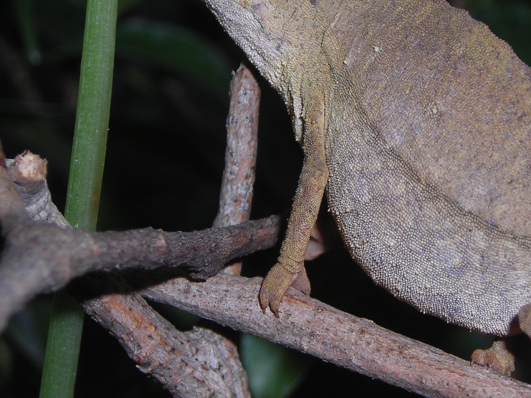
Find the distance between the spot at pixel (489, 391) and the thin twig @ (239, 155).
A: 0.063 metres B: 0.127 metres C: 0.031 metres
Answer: C
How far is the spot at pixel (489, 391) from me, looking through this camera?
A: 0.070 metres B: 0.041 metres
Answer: A
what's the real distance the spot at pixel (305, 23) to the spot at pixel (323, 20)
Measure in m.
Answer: 0.002 metres.
